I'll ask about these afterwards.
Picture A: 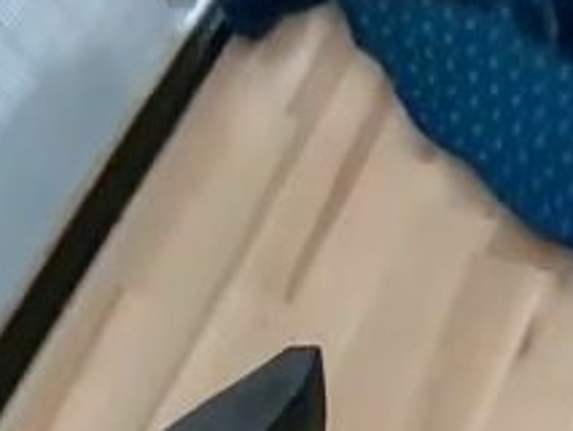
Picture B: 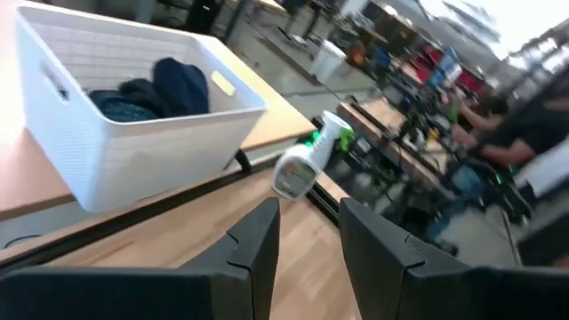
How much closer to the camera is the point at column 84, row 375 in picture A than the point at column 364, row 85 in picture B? 189.4 in.
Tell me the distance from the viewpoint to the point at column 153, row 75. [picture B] About 22.2 in.
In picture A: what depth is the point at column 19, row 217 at About 22.4 in.
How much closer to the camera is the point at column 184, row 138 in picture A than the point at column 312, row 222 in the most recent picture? 7.2 in.
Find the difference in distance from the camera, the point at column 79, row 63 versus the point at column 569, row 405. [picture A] About 5.5 in.
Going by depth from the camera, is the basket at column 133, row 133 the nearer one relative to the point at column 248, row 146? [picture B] Yep.
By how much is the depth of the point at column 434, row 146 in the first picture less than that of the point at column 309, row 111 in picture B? 135.2 in.
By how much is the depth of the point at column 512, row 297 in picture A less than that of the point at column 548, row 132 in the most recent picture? 46.6 in.
